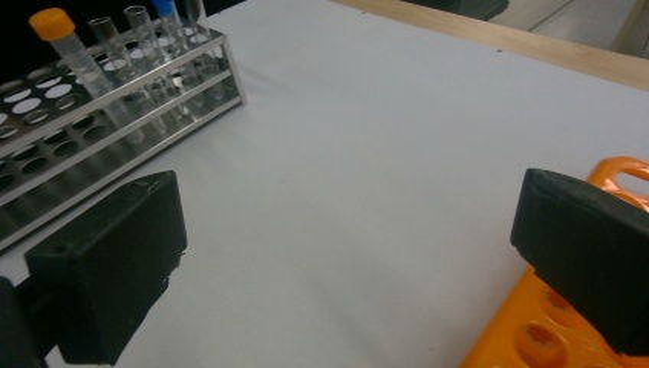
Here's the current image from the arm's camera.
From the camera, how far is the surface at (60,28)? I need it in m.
0.212 metres
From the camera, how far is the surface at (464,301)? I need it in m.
0.189 metres
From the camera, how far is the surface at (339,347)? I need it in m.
0.181 metres
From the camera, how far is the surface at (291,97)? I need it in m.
0.347 metres
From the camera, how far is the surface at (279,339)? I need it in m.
0.187 metres
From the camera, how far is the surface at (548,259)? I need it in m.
0.075 metres
